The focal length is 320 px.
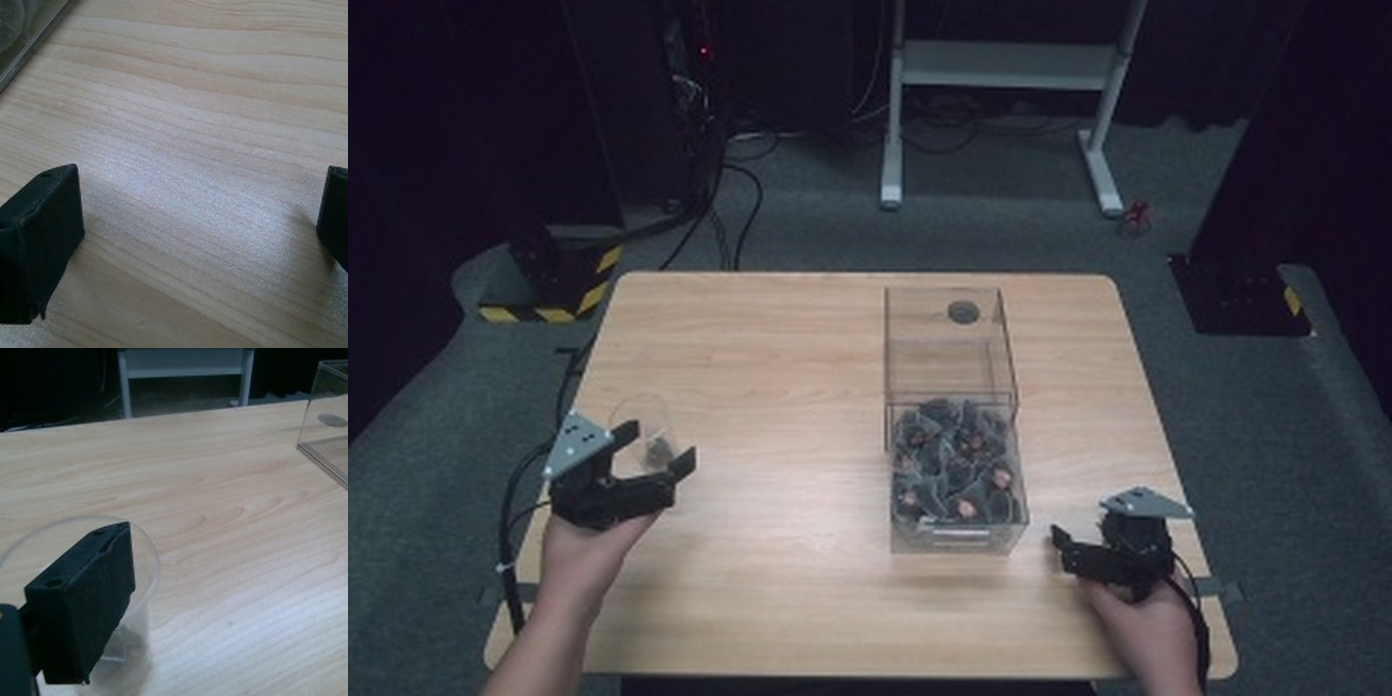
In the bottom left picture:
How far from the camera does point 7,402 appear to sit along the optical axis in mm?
1678

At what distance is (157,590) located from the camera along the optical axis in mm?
250

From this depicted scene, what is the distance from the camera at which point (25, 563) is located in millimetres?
165

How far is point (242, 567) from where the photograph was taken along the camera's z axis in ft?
0.86

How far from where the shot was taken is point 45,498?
0.34 meters

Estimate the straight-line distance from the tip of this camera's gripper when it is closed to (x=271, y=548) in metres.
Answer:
0.18

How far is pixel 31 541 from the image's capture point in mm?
166

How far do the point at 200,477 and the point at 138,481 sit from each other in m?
0.07

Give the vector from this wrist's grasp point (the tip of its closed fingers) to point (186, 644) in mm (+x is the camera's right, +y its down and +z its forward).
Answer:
(-19, 76, 106)

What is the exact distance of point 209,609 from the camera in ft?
0.77

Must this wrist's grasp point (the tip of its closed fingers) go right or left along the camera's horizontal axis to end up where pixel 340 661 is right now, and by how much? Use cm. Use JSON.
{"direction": "right", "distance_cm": 8.6}

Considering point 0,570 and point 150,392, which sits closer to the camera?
point 0,570

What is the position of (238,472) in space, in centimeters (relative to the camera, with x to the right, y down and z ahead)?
(7.8, -6.0, 37.1)

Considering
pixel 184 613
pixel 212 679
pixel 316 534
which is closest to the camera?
pixel 212 679

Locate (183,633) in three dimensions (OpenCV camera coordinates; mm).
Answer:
(7, 78, 223)

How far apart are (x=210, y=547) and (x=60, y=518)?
0.14 metres

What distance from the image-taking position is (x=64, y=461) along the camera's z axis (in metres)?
0.39

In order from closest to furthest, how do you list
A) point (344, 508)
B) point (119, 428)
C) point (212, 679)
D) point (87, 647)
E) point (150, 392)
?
point (87, 647) < point (212, 679) < point (344, 508) < point (119, 428) < point (150, 392)

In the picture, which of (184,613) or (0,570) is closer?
(0,570)

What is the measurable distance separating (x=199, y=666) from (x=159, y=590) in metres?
0.07

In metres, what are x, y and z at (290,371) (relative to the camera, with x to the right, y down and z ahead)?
(0.811, -1.050, 2.090)

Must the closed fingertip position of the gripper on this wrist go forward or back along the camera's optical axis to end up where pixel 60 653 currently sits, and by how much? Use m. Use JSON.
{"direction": "back", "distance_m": 0.040}

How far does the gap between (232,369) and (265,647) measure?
6.178 ft

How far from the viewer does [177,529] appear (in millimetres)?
300

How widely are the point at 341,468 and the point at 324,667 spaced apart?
0.24 meters

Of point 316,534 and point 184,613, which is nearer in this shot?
point 184,613

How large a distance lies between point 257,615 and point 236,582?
33 mm
